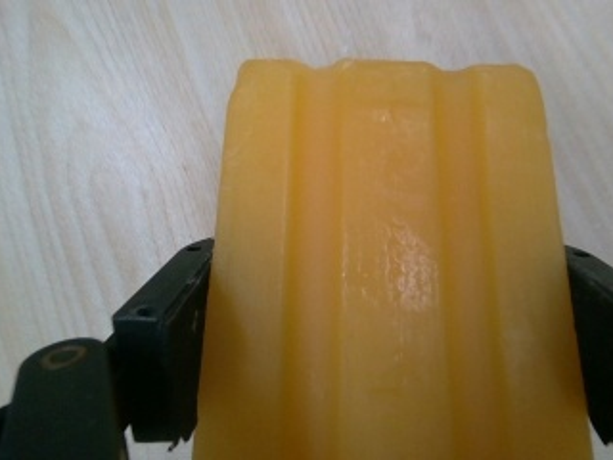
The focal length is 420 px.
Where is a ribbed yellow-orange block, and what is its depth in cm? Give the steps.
Location: (391, 340)
Edge pixels: (215, 260), (564, 260)
Size in the image = 564 − 215 = 349 px
Actual size ≈ 6.6 cm
Distance = focal length × actual size / size in the image = 420 × 6.6 / 349 = 7.9 cm
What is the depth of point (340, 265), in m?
0.078
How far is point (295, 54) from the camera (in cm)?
12.8
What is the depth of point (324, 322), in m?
0.076
